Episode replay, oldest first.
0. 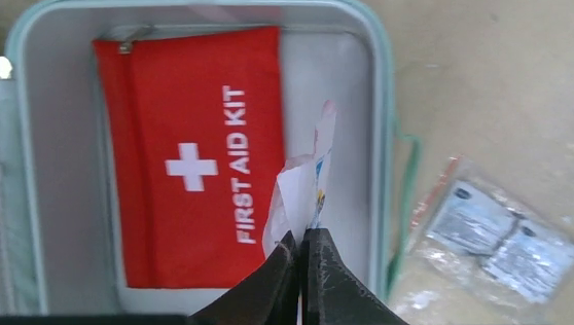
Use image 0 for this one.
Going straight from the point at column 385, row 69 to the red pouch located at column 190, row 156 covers 15.7 cm.
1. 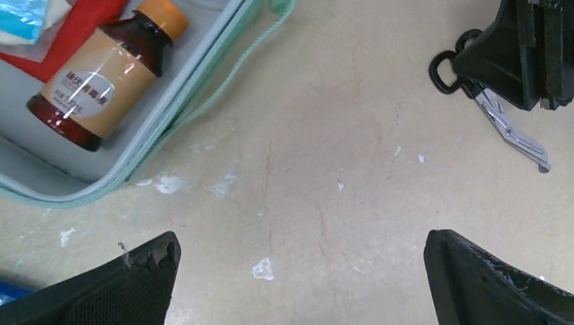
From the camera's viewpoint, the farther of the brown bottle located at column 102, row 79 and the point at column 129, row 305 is the brown bottle located at column 102, row 79.
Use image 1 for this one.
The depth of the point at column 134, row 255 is 12.3 cm.
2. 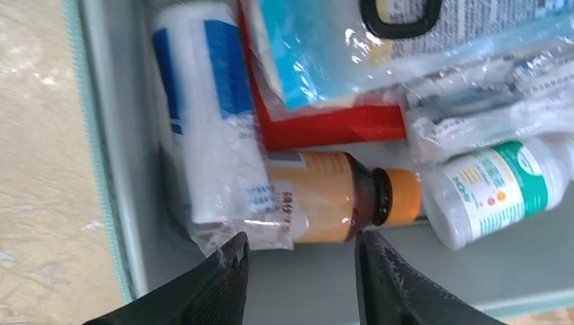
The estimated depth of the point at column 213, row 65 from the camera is 16.8 cm.
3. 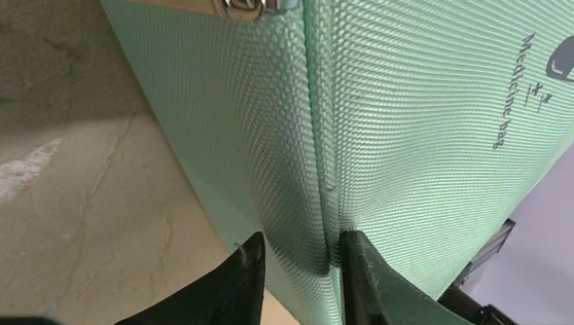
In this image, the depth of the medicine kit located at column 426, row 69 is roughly 11.7 cm.
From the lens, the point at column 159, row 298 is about 22.8 cm away.
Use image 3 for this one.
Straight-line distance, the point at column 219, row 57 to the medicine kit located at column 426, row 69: 5.5 cm.
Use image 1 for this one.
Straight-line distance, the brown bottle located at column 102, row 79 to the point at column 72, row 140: 3.8 cm.
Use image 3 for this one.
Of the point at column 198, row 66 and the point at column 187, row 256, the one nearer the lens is the point at column 198, row 66.
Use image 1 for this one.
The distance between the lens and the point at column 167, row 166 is 31.5 cm.
